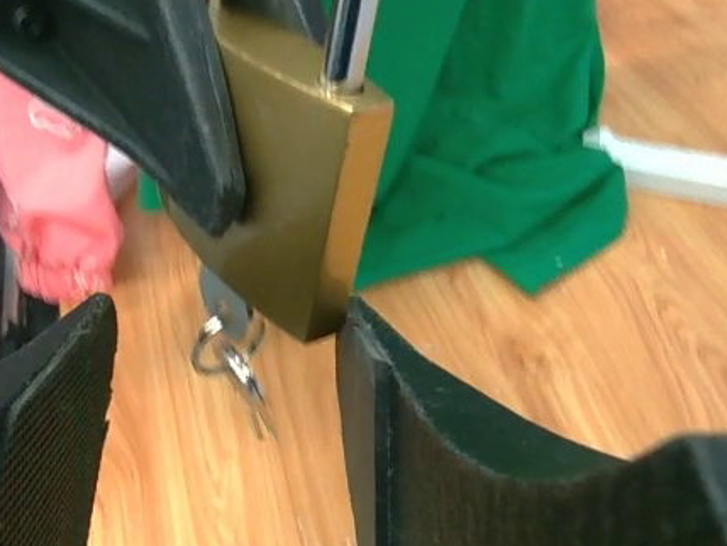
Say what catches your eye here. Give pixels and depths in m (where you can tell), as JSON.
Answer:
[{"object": "key", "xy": [217, 307]}, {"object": "brass padlock", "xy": [292, 172], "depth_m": 0.117}]

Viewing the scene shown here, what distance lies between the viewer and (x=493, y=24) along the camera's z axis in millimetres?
517

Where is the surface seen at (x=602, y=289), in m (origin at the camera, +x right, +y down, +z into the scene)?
(0.149, 0.009, 0.490)

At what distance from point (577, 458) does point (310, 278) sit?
6.0 centimetres

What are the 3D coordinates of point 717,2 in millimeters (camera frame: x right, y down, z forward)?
(333, -258, 725)

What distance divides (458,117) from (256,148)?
422mm

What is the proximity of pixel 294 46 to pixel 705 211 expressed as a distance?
485 millimetres

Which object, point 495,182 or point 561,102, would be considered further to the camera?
point 561,102

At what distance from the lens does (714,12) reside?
0.713 meters

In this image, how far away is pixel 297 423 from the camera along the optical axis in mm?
420

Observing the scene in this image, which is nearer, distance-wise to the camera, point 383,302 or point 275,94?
point 275,94

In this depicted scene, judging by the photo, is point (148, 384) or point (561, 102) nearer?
point (148, 384)

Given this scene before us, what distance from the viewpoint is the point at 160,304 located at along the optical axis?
47.2 centimetres

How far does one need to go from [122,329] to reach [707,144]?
17.86 inches

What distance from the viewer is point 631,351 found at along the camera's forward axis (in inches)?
18.10

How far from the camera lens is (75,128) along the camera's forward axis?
1.320ft

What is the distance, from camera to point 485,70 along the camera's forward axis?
532 mm

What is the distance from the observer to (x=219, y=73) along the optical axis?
11.9 centimetres
